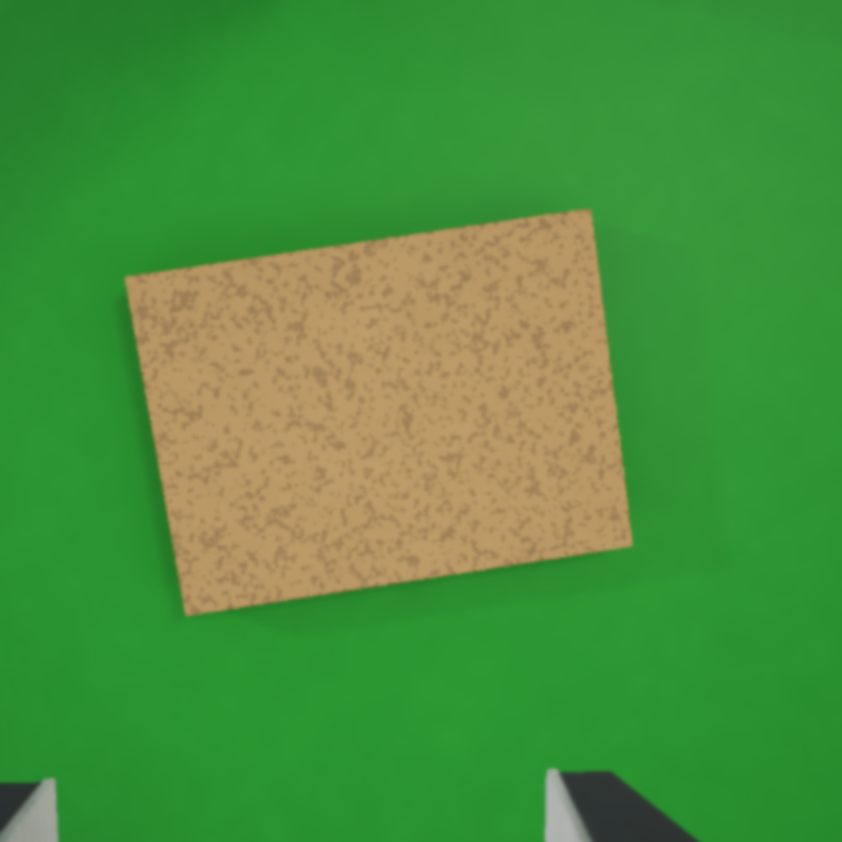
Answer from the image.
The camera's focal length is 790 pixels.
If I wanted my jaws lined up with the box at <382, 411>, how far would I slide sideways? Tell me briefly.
0.017 m right, approximately.
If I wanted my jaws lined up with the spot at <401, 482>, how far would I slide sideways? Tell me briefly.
0.027 m right, approximately.
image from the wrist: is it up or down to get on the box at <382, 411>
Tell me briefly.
Up from the camera's view.
